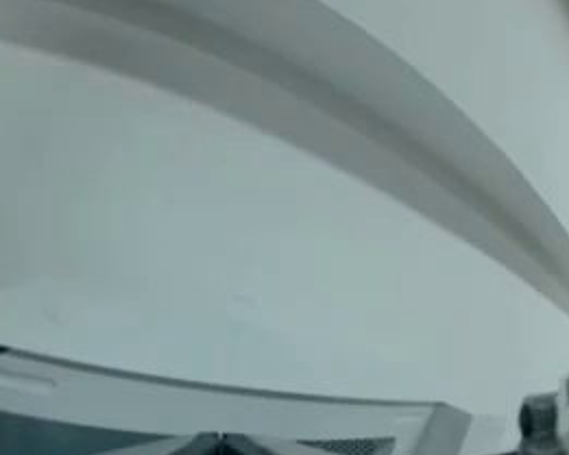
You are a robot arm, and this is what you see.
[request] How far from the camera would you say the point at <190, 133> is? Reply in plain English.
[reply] The point at <190, 133> sits about 505 millimetres away.
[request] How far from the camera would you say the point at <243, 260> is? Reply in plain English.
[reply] The point at <243, 260> sits about 534 millimetres away.
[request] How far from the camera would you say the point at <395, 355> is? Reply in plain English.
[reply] The point at <395, 355> sits about 713 millimetres away.
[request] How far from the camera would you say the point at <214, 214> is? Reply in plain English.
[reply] The point at <214, 214> sits about 514 millimetres away.
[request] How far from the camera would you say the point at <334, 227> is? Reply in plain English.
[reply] The point at <334, 227> sits about 640 millimetres away.
